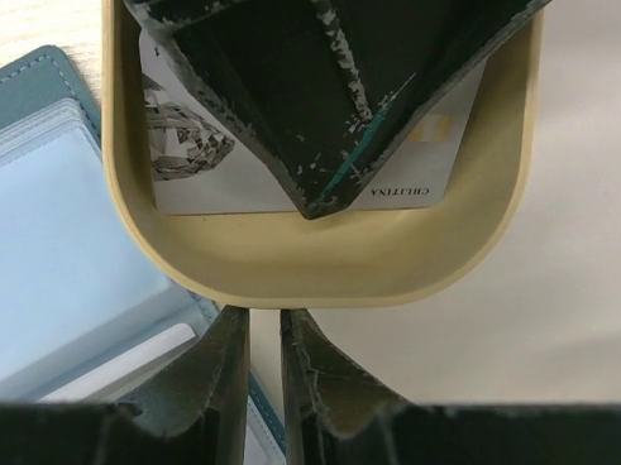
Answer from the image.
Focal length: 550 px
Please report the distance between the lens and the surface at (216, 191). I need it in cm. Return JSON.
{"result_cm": 15.5}
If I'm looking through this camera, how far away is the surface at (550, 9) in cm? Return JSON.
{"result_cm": 18.2}
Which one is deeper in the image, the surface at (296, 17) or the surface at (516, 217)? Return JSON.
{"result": "surface at (516, 217)"}
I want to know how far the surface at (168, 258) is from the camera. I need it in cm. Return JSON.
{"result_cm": 12.7}
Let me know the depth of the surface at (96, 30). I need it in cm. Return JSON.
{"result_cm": 15.2}
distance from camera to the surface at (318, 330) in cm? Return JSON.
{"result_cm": 11.6}
